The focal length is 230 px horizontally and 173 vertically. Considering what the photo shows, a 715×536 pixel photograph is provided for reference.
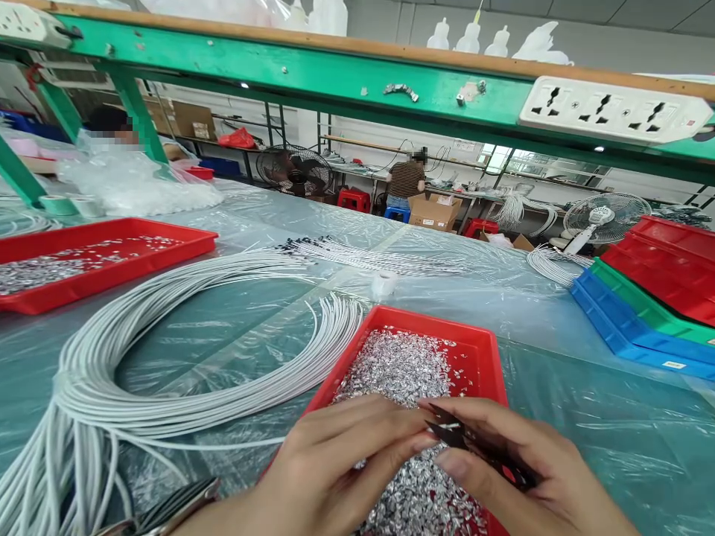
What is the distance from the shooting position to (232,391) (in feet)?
1.07

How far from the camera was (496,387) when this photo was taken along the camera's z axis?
0.30 m

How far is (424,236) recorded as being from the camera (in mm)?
1012

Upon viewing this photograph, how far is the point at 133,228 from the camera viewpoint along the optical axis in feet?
2.70

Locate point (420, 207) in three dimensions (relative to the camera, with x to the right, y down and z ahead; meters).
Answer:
(0.445, -0.550, 1.536)

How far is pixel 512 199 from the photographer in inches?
85.77

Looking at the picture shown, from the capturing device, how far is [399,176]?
7.892 feet

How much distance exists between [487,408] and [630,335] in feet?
1.91

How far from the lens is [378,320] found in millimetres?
485

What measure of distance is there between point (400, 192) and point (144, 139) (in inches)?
77.21

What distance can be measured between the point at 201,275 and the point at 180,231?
30.1 cm

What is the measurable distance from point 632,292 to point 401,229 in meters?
0.84

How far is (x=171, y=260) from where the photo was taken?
0.68 metres

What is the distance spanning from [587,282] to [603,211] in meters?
1.10

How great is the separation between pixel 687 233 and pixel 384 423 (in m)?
0.76

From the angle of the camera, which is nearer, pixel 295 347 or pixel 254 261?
pixel 295 347

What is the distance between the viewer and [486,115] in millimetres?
264

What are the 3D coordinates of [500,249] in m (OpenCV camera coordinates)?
(0.652, -0.111, 0.936)

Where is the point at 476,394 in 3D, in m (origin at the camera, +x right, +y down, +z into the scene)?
(0.195, 0.273, 0.341)
